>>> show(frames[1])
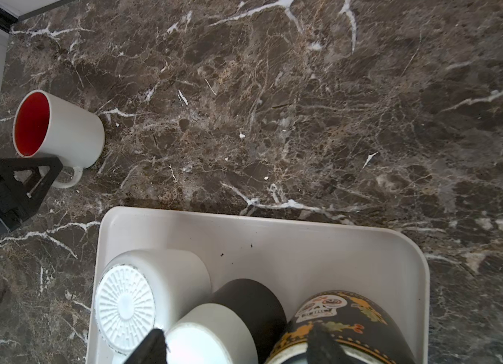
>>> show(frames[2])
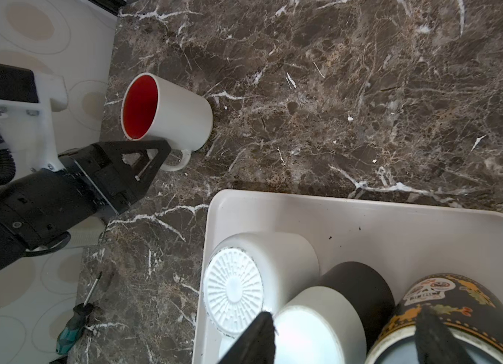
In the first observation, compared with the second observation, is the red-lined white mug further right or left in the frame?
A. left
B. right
A
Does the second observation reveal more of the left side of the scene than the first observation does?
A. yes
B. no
A
